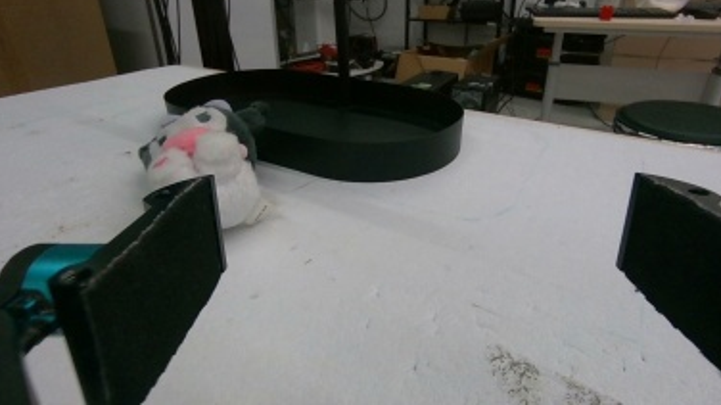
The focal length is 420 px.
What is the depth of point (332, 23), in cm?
317.0
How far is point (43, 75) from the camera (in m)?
1.63
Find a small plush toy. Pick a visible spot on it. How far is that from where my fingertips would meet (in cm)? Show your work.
Where the fingertips would meet: pixel (408, 198), depth ≈ 11.2 cm
Small plush toy: pixel (202, 144), depth ≈ 20.8 cm
Ahead = object depth - fingertip depth = 20.8 - 11.2 = 9.6 cm
Right of the fingertips ≈ -9.5 cm
Down from the fingertips ≈ -2.1 cm
Distance = √(ahead² + right² + down²) = √(9.6² + (-9.5)² + (-2.1)²) = 13.7 cm
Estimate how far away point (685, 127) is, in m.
0.95
